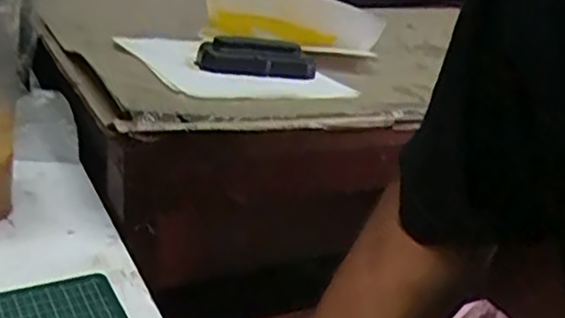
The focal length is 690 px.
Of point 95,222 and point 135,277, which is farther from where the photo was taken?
point 95,222

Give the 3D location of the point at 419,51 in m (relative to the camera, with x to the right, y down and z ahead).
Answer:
(0.171, -0.135, 0.867)

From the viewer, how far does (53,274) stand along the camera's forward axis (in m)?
0.47

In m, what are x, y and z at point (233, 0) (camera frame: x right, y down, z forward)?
(-0.051, -0.163, 0.714)

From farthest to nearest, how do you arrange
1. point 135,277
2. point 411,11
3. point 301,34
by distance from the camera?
point 411,11, point 301,34, point 135,277

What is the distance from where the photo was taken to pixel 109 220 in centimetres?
54.6

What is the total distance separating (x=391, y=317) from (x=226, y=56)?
1.091 feet

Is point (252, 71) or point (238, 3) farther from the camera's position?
point (238, 3)

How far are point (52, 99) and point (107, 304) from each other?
293 mm

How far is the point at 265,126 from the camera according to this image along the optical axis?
535 mm

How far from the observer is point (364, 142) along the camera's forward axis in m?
0.62

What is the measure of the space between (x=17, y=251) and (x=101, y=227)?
65 millimetres

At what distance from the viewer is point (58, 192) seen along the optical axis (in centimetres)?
58.6

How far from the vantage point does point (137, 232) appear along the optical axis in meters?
0.55

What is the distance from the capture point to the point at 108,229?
0.53 meters

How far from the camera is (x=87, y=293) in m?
0.46

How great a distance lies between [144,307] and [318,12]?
463 mm

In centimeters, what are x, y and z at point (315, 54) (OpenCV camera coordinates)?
(3.2, -10.3, 68.2)

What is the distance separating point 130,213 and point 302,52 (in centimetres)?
24.1

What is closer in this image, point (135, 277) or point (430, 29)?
point (135, 277)

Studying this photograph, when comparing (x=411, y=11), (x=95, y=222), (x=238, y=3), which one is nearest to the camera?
(x=95, y=222)

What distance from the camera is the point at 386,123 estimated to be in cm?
58.8

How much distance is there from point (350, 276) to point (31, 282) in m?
0.21
